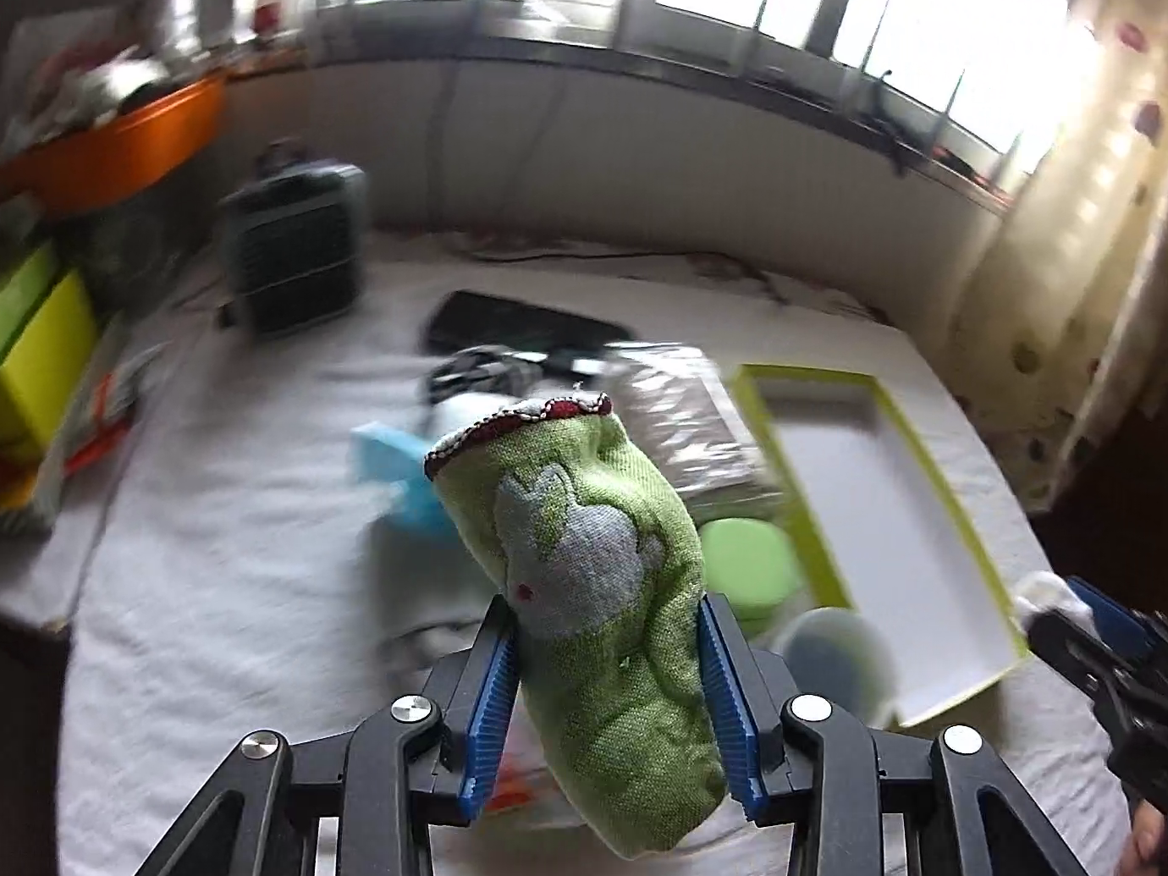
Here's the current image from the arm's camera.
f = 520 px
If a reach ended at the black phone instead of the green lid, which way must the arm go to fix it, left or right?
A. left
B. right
B

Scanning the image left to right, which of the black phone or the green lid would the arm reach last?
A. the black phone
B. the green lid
B

